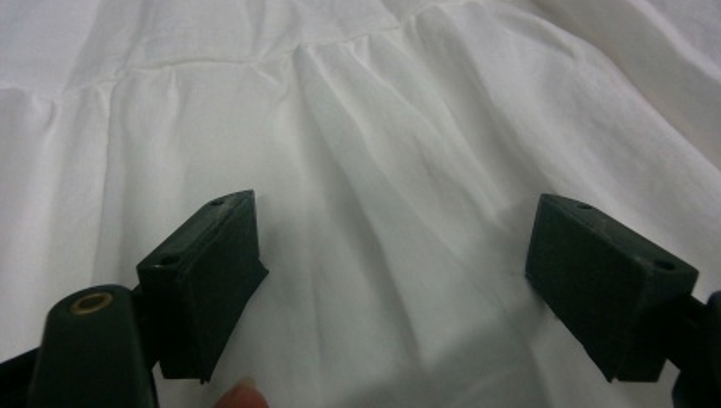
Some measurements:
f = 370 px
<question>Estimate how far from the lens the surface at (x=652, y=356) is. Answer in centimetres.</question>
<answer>6.8 cm.</answer>
